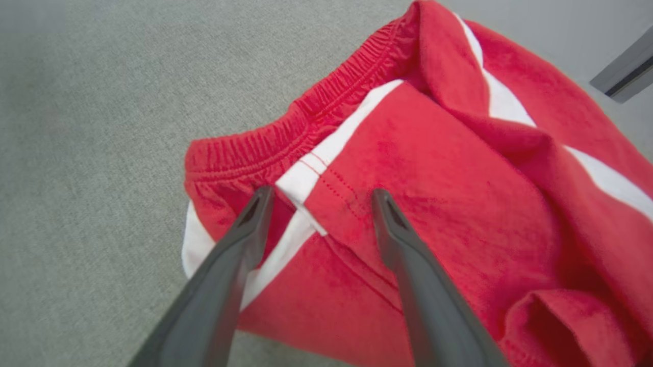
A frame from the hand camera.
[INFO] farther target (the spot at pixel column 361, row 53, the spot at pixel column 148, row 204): spot at pixel column 361, row 53
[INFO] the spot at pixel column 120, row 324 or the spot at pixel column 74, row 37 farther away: spot at pixel column 74, row 37
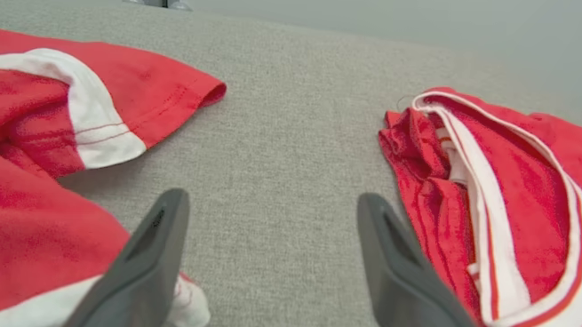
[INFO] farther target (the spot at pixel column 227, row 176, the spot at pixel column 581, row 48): spot at pixel column 581, row 48
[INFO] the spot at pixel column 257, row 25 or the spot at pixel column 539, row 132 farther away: spot at pixel column 257, row 25
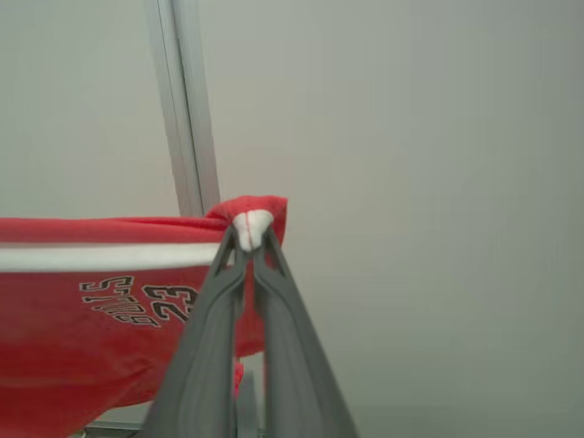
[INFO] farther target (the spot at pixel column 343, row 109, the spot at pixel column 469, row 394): spot at pixel column 469, row 394
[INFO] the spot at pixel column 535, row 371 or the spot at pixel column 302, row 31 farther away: spot at pixel column 535, row 371
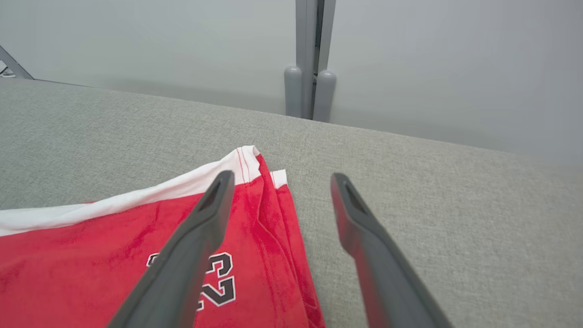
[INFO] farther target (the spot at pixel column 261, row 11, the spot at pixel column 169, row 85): spot at pixel column 169, row 85
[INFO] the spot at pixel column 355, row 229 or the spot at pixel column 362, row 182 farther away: spot at pixel column 362, row 182
